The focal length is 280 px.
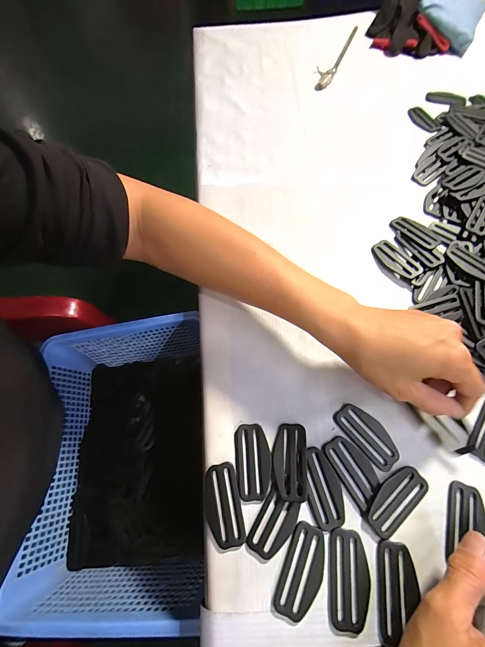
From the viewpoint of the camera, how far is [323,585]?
0.209 metres

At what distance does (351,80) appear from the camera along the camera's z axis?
460mm

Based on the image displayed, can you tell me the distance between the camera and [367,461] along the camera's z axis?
242 millimetres

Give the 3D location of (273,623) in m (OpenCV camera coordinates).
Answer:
(0.022, 0.218, 0.201)

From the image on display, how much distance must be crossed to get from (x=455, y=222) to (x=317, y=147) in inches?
8.26

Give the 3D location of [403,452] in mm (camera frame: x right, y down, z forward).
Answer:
(141, 113, 243)

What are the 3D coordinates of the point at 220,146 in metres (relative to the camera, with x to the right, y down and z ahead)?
(-0.032, -0.263, 0.411)

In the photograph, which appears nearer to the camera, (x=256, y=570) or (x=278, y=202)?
(x=256, y=570)

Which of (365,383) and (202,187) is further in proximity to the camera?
(202,187)

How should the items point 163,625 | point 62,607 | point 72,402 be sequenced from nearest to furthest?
1. point 163,625
2. point 62,607
3. point 72,402

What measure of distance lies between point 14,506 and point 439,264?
440 mm

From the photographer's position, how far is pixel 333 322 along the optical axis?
0.210 m

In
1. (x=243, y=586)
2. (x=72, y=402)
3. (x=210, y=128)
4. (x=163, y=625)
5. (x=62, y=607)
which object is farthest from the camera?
(x=210, y=128)

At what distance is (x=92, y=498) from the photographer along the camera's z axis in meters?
0.357

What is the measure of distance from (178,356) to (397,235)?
13.42 inches

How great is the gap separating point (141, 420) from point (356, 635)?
30.8cm

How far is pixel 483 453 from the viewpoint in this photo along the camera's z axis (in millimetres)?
241

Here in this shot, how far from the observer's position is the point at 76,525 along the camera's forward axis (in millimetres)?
348

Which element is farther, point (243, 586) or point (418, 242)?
point (418, 242)

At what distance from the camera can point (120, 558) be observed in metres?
0.334

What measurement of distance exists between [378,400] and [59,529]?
398mm

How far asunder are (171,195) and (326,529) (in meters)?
0.308

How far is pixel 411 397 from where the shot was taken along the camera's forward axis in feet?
0.695
